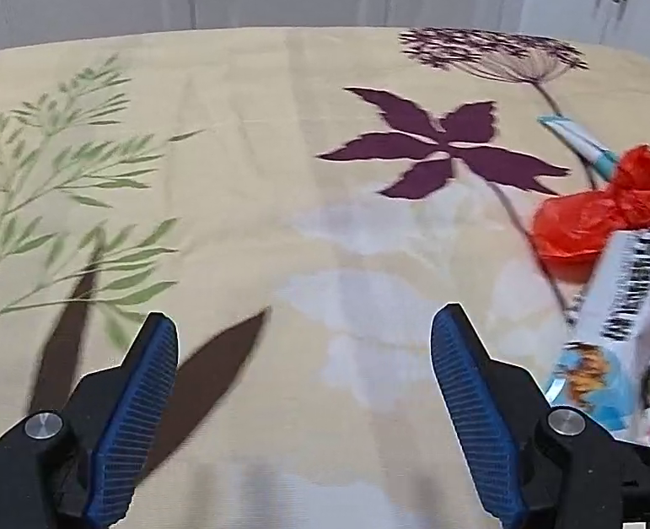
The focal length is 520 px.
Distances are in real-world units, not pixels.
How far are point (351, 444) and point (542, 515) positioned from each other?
0.099m

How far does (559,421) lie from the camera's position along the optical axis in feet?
0.256

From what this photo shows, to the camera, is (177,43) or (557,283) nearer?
(557,283)

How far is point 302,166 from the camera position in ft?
0.855

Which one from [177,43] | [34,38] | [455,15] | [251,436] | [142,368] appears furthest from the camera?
[455,15]

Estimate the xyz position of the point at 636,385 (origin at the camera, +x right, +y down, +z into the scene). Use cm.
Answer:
(10.9, 4.6, 15.5)

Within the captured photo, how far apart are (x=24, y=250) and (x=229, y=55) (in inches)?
8.66

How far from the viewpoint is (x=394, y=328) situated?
19.5 cm

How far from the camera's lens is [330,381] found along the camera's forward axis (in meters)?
0.177

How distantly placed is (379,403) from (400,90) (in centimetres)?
22.5

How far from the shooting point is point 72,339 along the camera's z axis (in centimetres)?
17.9

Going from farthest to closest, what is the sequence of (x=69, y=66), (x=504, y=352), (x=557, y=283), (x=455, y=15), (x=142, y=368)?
1. (x=455, y=15)
2. (x=69, y=66)
3. (x=557, y=283)
4. (x=504, y=352)
5. (x=142, y=368)

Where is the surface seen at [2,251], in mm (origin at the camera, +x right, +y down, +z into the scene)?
(-149, -2, 206)

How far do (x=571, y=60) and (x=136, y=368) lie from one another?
426mm

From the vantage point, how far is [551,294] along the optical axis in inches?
8.24

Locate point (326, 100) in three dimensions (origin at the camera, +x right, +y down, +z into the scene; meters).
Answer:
(0.001, -0.102, 0.311)

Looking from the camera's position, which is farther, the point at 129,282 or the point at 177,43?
the point at 177,43

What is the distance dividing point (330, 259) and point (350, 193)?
0.045 m

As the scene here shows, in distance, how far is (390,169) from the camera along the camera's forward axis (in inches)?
10.34

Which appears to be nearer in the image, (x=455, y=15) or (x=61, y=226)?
(x=61, y=226)

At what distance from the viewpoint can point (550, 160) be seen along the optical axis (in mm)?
277

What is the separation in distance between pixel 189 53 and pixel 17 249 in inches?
8.48

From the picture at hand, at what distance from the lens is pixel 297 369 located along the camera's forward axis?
0.180 meters
